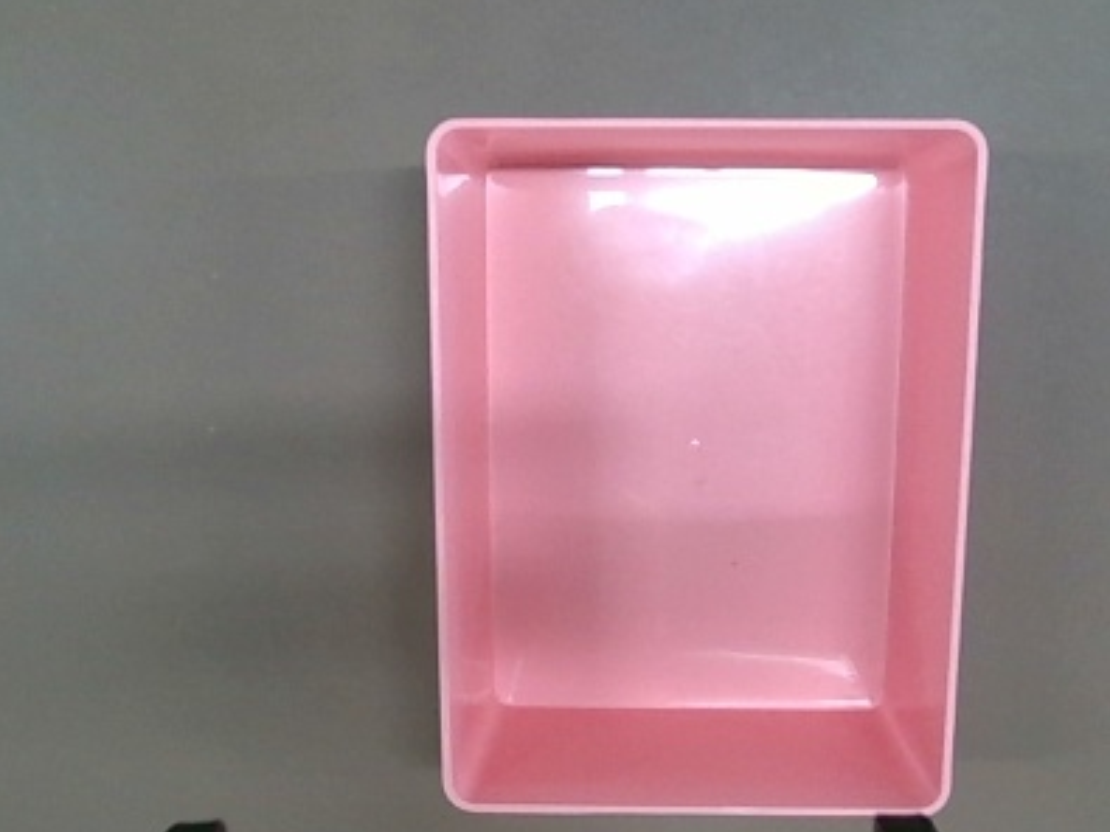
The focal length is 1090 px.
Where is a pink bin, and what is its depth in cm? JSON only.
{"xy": [703, 324], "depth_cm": 57.4}
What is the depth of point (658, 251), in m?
0.57
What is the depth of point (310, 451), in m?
0.59
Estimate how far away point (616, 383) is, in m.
0.58
